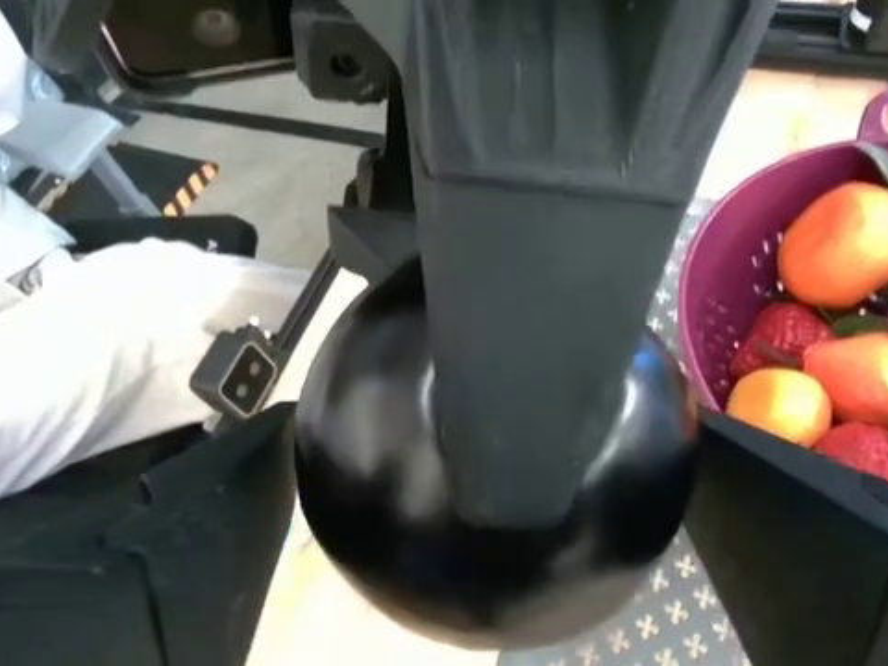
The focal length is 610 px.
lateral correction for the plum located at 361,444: left
